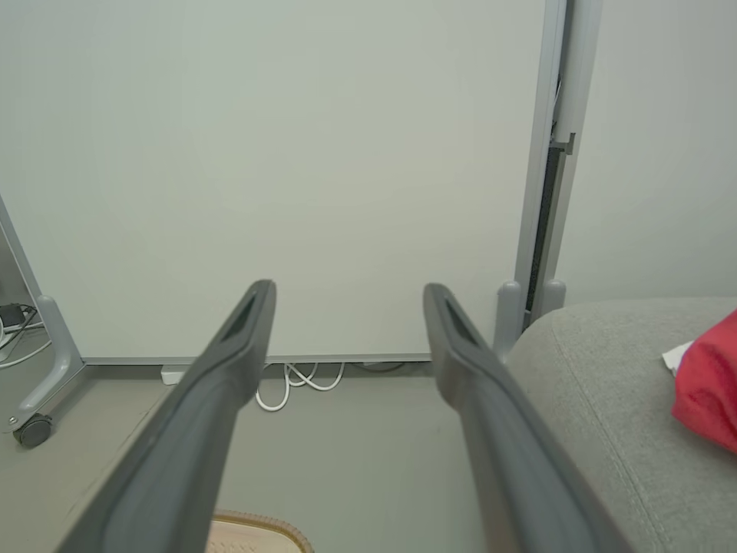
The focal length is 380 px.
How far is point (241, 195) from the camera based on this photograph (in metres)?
0.65

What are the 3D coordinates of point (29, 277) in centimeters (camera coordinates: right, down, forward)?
(-71.1, 0.3, 73.7)

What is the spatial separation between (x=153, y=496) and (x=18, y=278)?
210.6cm

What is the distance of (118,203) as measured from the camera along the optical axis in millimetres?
664

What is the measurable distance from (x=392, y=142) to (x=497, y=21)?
22.1 centimetres

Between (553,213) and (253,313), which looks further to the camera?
(553,213)

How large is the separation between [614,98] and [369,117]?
37.5 centimetres

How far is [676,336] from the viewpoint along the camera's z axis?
35.6cm

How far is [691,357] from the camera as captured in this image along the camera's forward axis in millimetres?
266

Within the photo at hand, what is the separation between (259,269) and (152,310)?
0.862 feet

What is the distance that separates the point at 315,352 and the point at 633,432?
60.9 centimetres

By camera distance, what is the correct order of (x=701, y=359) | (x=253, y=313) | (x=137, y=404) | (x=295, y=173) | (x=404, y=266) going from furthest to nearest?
1. (x=137, y=404)
2. (x=404, y=266)
3. (x=295, y=173)
4. (x=701, y=359)
5. (x=253, y=313)

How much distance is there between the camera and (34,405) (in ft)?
2.31

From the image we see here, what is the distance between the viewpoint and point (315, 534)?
55.3 centimetres

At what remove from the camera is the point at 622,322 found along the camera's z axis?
15.59 inches

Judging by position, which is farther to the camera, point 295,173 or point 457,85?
point 295,173

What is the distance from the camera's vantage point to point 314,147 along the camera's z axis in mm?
616

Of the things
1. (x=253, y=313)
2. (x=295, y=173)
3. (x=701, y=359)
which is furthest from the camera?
(x=295, y=173)

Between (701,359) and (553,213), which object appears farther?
(553,213)

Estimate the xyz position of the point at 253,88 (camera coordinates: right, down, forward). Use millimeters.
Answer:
(-182, -296, 578)

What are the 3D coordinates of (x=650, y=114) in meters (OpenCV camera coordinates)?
(0.436, -0.250, 0.581)

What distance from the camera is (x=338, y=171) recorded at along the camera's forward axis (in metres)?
0.63

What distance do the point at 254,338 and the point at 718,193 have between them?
83.6cm
